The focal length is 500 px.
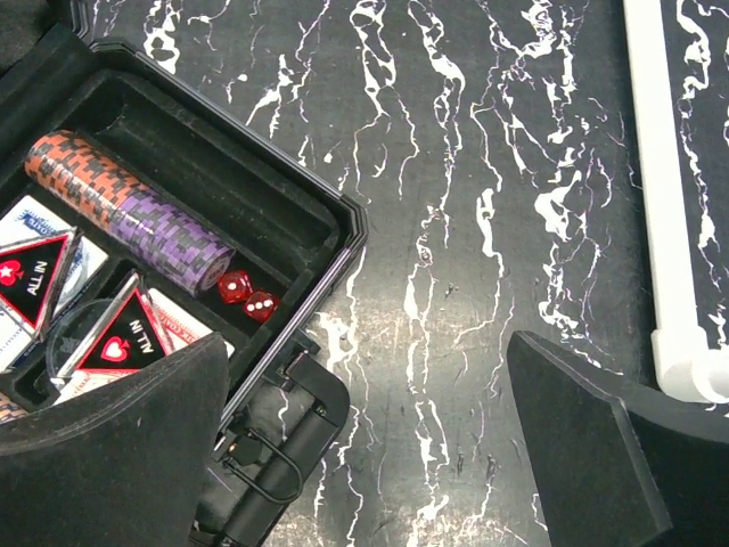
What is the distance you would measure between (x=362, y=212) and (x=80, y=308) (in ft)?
0.591

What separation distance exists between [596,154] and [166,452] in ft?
1.256

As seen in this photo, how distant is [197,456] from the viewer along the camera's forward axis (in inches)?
4.78

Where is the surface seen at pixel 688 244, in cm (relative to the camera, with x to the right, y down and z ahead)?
(23.2, -2.1, 34.6)

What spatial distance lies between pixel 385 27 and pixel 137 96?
0.641ft

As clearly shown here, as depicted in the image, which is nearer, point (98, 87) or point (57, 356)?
point (57, 356)

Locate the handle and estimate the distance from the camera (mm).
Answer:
[278, 478], 299 mm

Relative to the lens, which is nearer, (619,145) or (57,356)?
(57,356)

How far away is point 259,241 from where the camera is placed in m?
0.340

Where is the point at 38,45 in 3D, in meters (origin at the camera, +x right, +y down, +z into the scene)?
(-0.199, -0.139, 0.304)

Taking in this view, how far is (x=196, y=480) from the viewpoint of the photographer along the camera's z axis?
12.1cm

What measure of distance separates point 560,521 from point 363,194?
0.932 feet

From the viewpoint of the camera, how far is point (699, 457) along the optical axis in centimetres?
6.1

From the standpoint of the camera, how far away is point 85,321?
0.973 ft

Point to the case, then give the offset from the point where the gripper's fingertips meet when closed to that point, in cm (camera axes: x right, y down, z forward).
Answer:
(178, 124), offset (-12.5, -11.9, 18.2)

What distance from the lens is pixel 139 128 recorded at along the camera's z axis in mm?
351

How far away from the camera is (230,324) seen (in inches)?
12.32

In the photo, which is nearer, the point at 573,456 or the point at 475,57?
the point at 573,456

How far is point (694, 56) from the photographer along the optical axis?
41.0 cm
